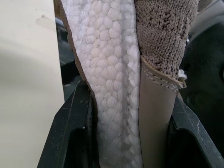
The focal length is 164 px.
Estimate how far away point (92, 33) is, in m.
0.066
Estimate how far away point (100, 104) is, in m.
0.065
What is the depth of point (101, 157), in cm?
6.8
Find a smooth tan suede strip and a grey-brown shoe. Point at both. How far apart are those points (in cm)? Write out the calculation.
Smooth tan suede strip: at (154, 115), depth ≈ 5.8 cm
Grey-brown shoe: at (137, 73), depth ≈ 5.9 cm
Difference in the image plane ≈ 1.6 cm
Depth difference = 5.9 - 5.8 = 0.1 cm
Distance = sqrt(difference in the image plane^2 + depth difference^2) = sqrt(1.6^2 + 0.1^2) = 1.6 cm
